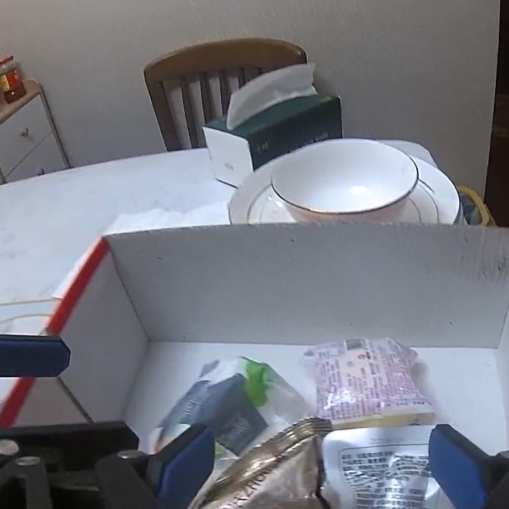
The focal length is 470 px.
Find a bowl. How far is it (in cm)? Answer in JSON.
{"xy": [332, 181], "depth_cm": 39.0}
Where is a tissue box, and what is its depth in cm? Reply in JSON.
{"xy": [293, 123], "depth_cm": 49.0}
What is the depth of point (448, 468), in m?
0.116
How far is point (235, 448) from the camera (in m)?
0.259
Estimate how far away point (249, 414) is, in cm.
27.2
